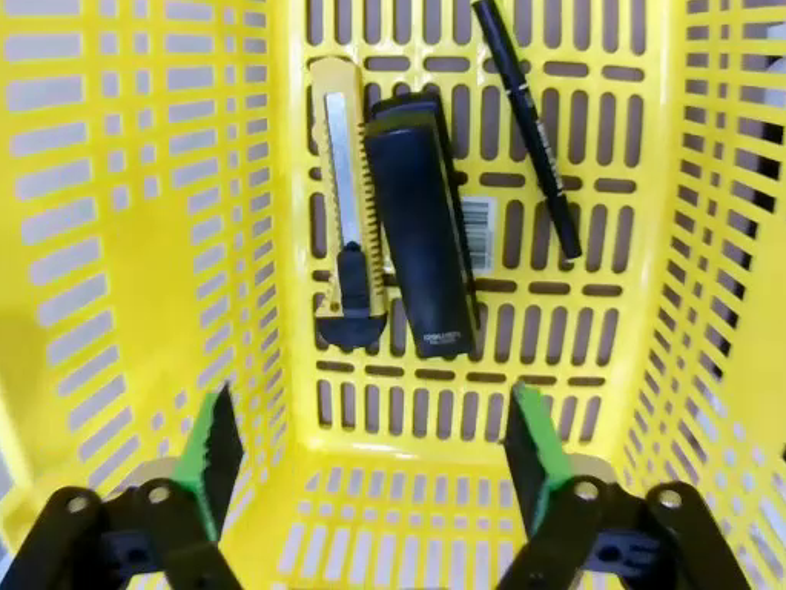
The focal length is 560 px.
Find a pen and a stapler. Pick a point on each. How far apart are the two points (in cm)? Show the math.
Pen: pixel (527, 129), depth ≈ 24.1 cm
Stapler: pixel (418, 229), depth ≈ 24.1 cm
Gap in the image plane ≈ 6.7 cm
Depth gap = 24.1 − 24.1 = 0.0 cm
Distance = √(gap in the image plane² + depth gap²) = √(6.7² + 0.0²) = 6.7 cm
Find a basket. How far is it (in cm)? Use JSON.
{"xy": [106, 175], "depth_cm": 17.4}
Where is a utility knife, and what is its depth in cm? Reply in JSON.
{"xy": [343, 212], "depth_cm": 27.6}
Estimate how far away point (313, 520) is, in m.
0.30
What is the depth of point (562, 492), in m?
0.10
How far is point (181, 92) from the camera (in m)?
0.21
